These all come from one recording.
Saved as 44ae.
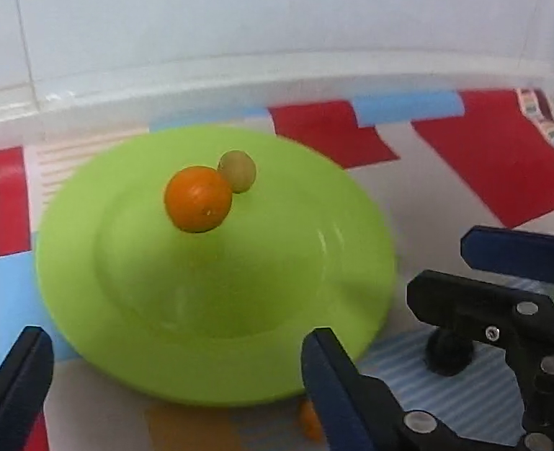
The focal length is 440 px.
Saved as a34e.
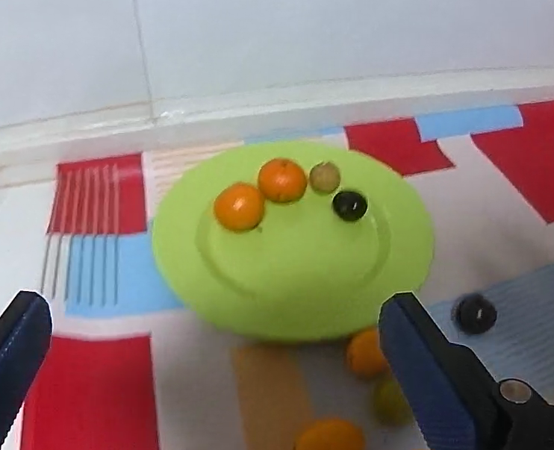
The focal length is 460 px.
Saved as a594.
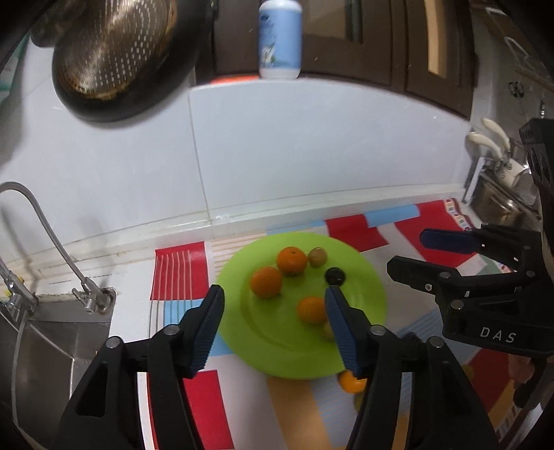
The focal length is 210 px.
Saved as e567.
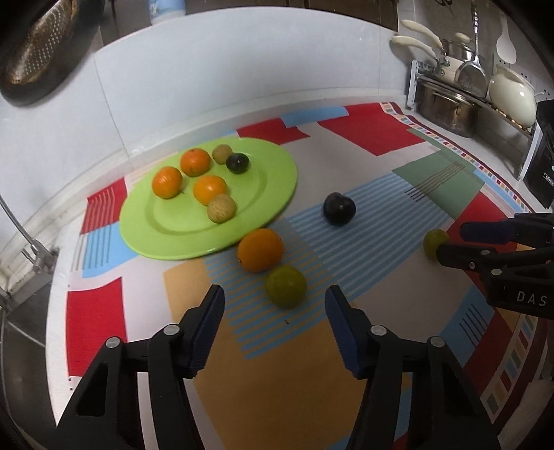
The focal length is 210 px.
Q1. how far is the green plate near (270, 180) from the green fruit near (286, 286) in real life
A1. It comes to 13.0 centimetres.

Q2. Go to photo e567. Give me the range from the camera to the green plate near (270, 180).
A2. It's about 22.4 centimetres away.

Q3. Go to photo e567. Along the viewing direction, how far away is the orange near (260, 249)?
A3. I'd estimate 14.9 centimetres.

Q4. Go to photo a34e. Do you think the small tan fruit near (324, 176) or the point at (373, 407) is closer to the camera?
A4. It's the point at (373, 407).

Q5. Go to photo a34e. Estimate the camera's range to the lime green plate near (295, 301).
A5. Roughly 31.1 centimetres.

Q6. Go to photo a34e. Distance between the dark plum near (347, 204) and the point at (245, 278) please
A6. Straight line: 10.0 centimetres.

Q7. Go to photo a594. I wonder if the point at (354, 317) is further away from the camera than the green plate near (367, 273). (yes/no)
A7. No

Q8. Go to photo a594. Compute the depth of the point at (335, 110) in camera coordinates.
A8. Approximately 25.9 centimetres.

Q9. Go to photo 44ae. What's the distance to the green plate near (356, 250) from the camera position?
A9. It's 27.4 centimetres away.

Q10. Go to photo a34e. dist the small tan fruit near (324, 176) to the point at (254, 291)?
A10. Just about 12.4 centimetres.

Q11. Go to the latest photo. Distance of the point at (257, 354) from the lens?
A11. Somewhere near 12.3 centimetres.

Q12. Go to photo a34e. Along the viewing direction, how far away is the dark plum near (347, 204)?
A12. 36.0 centimetres, roughly.

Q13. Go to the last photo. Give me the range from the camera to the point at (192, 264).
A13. About 17.5 centimetres from the camera.

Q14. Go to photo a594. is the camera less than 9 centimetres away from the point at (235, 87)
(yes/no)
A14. No

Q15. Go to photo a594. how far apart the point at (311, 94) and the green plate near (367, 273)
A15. 25.5 centimetres or so.

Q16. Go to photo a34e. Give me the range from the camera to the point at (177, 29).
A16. Estimated at 37.0 centimetres.

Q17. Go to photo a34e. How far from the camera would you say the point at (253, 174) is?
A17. 40.4 centimetres, roughly.

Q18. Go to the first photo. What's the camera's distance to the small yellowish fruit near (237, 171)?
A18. Approximately 29.5 centimetres.

